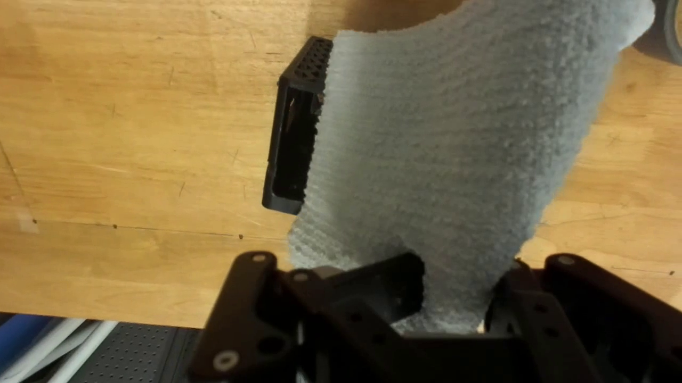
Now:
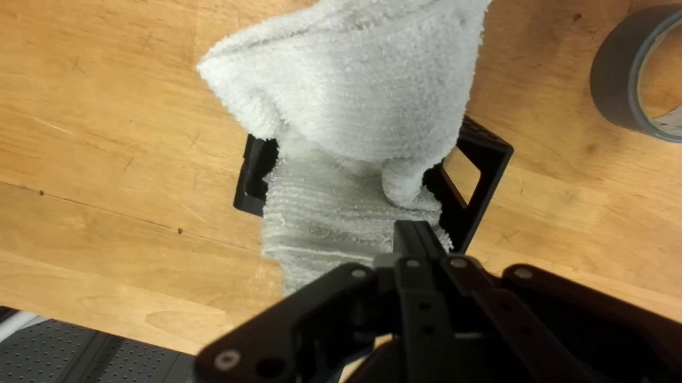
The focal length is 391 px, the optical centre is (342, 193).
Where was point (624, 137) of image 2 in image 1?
[664, 69]
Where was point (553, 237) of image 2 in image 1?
[598, 180]
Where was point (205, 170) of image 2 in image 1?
[251, 181]
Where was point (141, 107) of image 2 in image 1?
[180, 136]
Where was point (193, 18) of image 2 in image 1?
[208, 44]
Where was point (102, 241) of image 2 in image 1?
[176, 256]
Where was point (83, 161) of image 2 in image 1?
[142, 194]
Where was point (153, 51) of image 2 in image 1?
[178, 84]
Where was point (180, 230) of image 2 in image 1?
[240, 235]
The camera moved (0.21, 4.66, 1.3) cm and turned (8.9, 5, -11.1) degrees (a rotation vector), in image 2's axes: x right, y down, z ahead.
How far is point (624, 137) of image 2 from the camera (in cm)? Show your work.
In image 1: (664, 69)
Lens distortion: small
Corrected for the turn = (664, 69) rotated by (-8.9, -5, 11.1) degrees = (614, 193)
Disparity in y = 193 - 137 = 56 px
Pixels from centre = 193 - 193 = 0 px
Depth = (focal length * move down - pixels from centre * move ahead) / disparity = (391 * 4.66 - 0 * 1.3) / 56 = (1822.06 - 0) / 56 = 1822.06 / 56 = 32.5 cm
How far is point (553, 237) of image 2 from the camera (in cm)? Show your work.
In image 1: (598, 180)
Lens distortion: small
Corrected for the turn = (598, 180) rotated by (-8.9, -5, 11.1) degrees = (548, 285)
Disparity in y = 285 - 237 = 48 px
Pixels from centre = 285 - 193 = 92 px
Depth = (focal length * move down - pixels from centre * move ahead) / disparity = (391 * 4.66 - 92 * 1.3) / 48 = (1822.06 - 119.6) / 48 = 1702.46 / 48 = 35.5 cm
